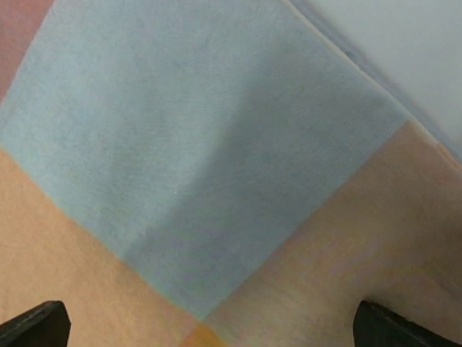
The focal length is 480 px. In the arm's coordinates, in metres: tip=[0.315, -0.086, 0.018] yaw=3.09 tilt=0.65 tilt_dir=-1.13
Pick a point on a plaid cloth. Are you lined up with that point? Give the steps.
Plaid cloth: at (143, 148)
Where the gripper would land if lowered straight down: (224, 294)
Gap right in the image ≈ -0.028 m
Gap up in the image ≈ 0.049 m
Image right, in the arm's axes = (cos(yaw), sin(yaw)) = (cos(3.09), sin(3.09)) = (-0.999, 0.052)
Image up, in the arm's axes = (-sin(yaw), cos(yaw)) = (-0.052, -0.999)
Move = gap right · image right + gap up · image up = -0.028 · (-0.999, 0.052) + 0.049 · (-0.052, -0.999) = (0.025, -0.050) m
Target = tip + move = (0.315, -0.086) + (0.025, -0.050) = (0.340, -0.136) m
Length of the move = √(0.025² + (-0.050)²) = 0.056 m
Lined up (within 0.02 m)? 0.056 ≥ 0.02, so no
